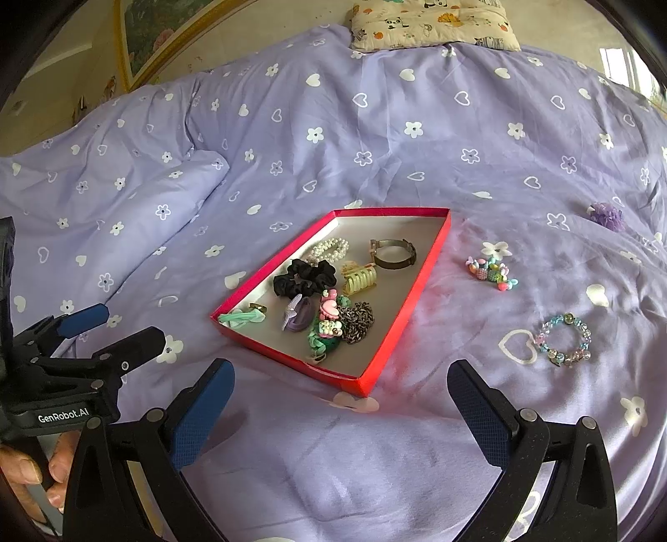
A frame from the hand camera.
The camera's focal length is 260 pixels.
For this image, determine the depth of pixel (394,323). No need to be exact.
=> 8 inches.
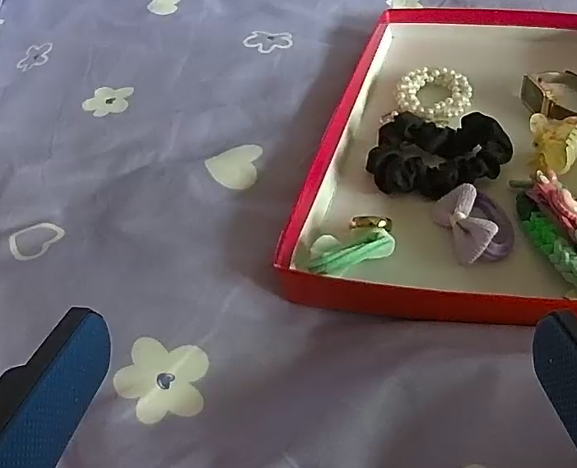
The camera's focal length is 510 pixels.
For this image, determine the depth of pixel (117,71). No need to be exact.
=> 16 inches.
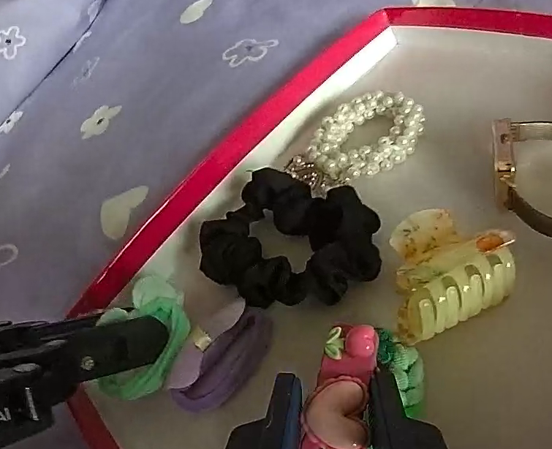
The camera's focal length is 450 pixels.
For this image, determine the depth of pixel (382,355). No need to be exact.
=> 5 inches.
